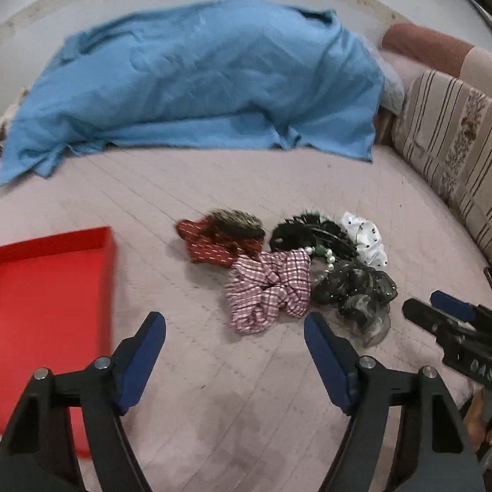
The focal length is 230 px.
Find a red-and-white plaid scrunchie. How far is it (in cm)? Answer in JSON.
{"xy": [267, 284], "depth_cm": 21.5}
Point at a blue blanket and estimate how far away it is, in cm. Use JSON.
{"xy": [234, 74], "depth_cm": 36.6}
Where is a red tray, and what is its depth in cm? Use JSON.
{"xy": [40, 286], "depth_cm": 20.3}
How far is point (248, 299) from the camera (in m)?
0.200
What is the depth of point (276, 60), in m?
0.352
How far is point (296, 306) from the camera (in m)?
0.211
